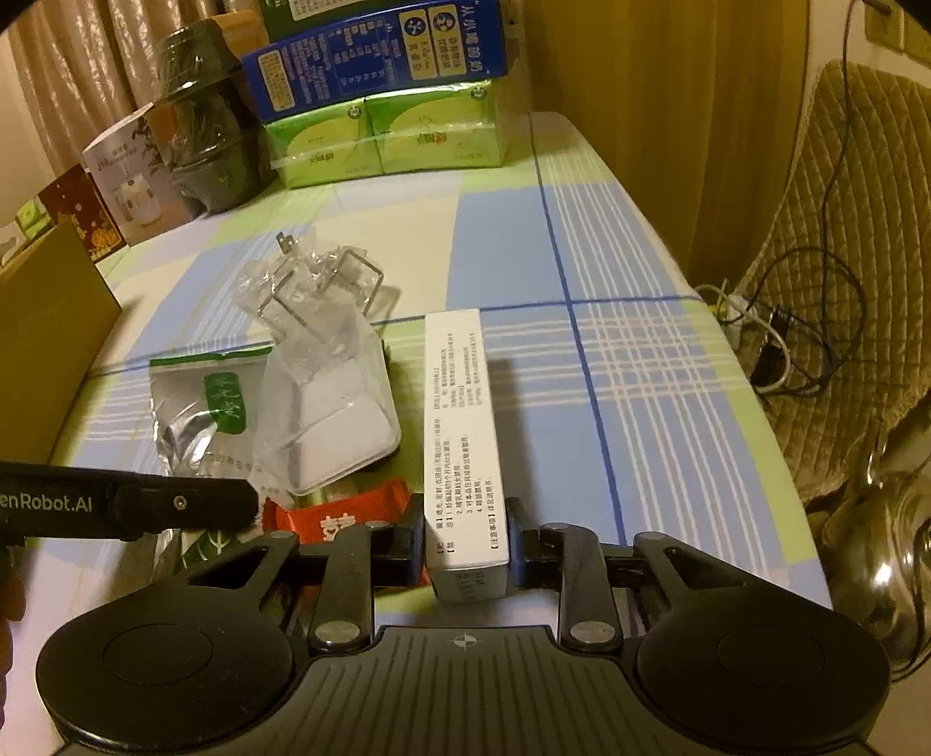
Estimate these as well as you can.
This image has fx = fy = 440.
The span of the white carton at (464, 497) from edge to edge is 2.3 centimetres.
